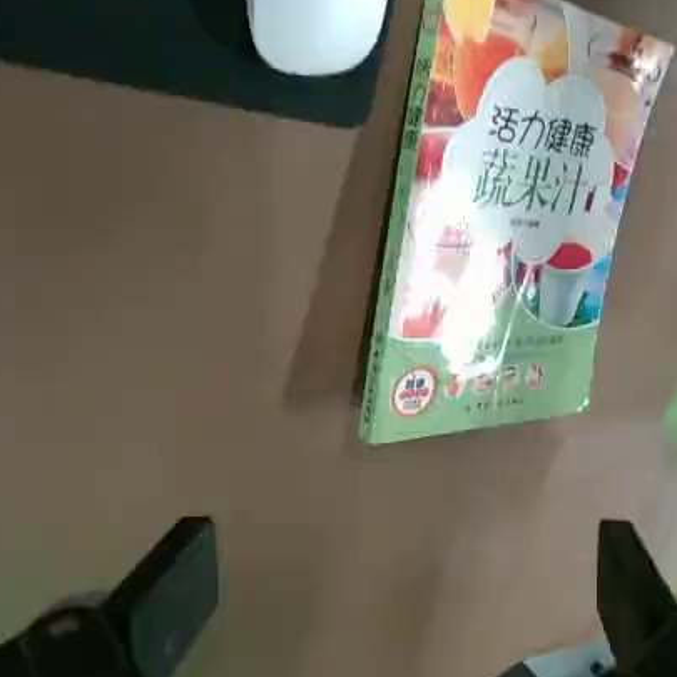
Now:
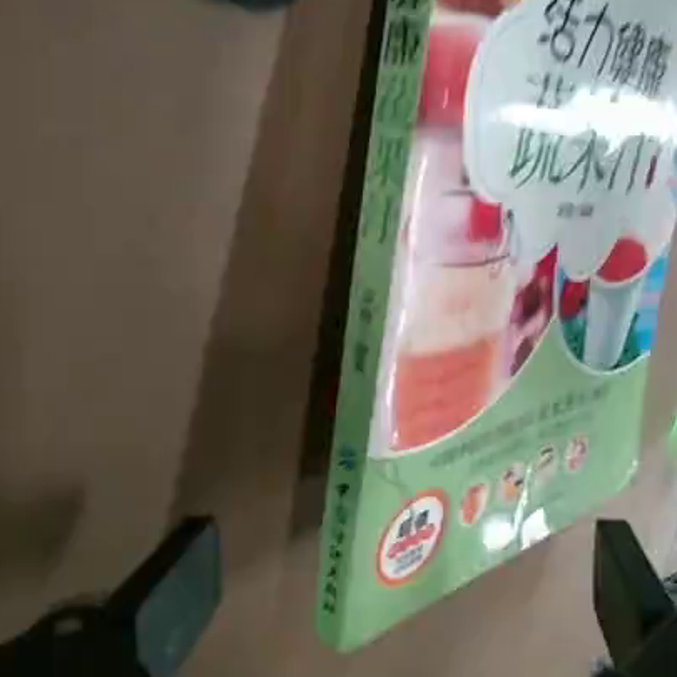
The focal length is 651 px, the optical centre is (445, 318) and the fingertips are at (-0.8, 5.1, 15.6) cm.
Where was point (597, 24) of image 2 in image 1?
[531, 121]
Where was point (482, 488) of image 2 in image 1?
[461, 378]
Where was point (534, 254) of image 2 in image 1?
[494, 245]
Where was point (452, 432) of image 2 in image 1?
[439, 337]
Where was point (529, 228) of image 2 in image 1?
[489, 230]
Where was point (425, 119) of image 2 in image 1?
[419, 175]
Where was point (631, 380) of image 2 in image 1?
[582, 338]
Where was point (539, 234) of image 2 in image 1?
[497, 234]
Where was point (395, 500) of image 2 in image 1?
[403, 365]
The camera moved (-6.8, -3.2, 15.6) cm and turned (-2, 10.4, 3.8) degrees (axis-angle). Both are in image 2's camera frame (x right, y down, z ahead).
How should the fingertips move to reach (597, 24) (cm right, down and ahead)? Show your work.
Same point in image 1: (531, 121)
Lens distortion: small
With the camera's turn undone = (531, 121) rotated by (2, -10.4, -3.8) degrees = (399, 96)
Parallax in x = 399 - 597 = -198 px
Pixels from centre = 399 - 445 = -46 px
Depth = (focal length × move right - pixels from centre × move ahead) / parallax = (651 × (-6.8) - (-46) × 15.6) / (-198) = (-4426.8 - (-717.6)) / (-198) = -3709.2 / (-198) = 18.7 cm
Right of the camera = (x - centre x) × depth / focal length = (597 - 445) × 18.7 / 651 = 4.4 cm
Down from the camera = (y - centre y) × depth / focal length = (24 - 318) × 18.7 / 651 = -8.4 cm
From the fingertips = (right, down, depth) - fingertips = (4.4, -8.4, 18.7) - (-0.8, 5.1, 15.6) = (5.2, -13.5, 3.1) cm
Is that point where the fingertips would close? no
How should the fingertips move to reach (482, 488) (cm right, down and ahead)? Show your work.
Same point in image 1: (461, 378)
Lens distortion: small
With the camera's turn undone = (461, 378) rotated by (2, -10.4, -3.8) degrees = (345, 358)
Parallax in x = 345 - 482 = -137 px
Pixels from centre = 345 - 445 = -100 px
Depth = (focal length × move right - pixels from centre × move ahead) / parallax = (651 × (-6.8) - (-100) × 15.6) / (-137) = (-4426.8 - (-1560)) / (-137) = -2866.8 / (-137) = 20.9 cm
Right of the camera = (x - centre x) × depth / focal length = (482 - 445) × 20.9 / 651 = 1.2 cm
Down from the camera = (y - centre y) × depth / focal length = (488 - 318) × 20.9 / 651 = 5.5 cm
From the fingertips = (right, down, depth) - fingertips = (1.2, 5.5, 20.9) - (-0.8, 5.1, 15.6) = (2.0, 0.4, 5.3) cm
Is that point where the fingertips would close? no
